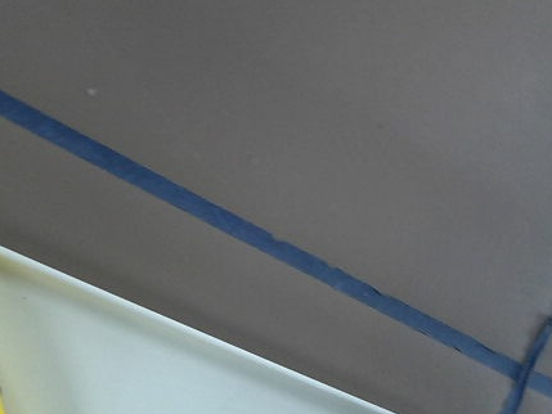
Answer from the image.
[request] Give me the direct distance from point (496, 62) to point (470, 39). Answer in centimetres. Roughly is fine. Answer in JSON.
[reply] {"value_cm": 2}
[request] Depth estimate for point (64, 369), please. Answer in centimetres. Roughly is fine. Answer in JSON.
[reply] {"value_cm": 26}
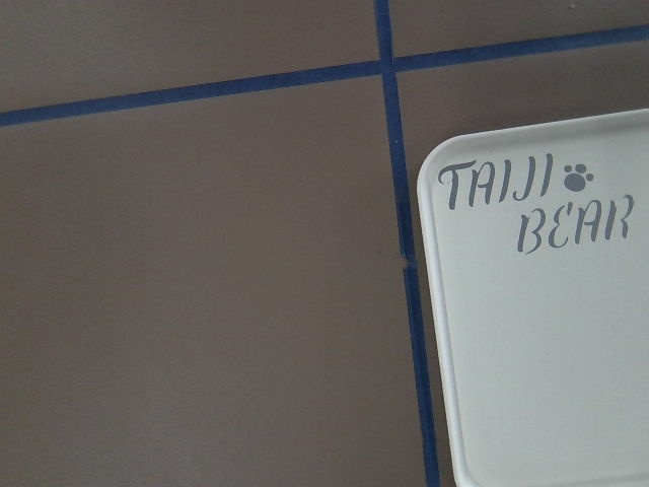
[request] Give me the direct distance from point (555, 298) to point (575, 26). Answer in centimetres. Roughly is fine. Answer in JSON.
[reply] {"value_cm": 19}
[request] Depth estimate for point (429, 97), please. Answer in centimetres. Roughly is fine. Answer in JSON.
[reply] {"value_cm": 33}
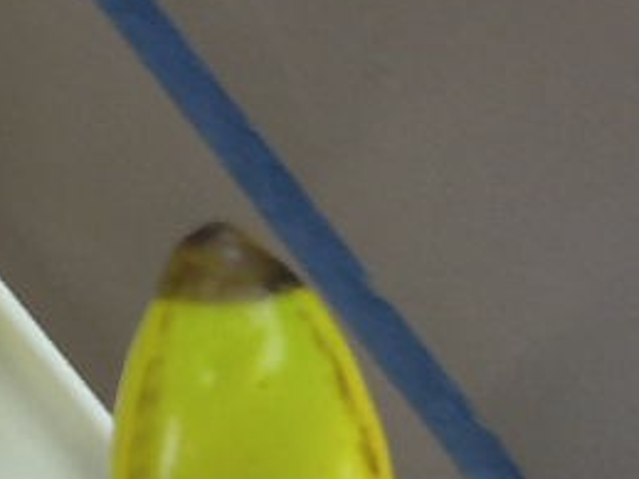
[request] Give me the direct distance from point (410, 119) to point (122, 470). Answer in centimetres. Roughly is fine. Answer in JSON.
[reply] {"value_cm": 12}
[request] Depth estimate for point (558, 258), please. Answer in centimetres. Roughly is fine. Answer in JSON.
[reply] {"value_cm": 25}
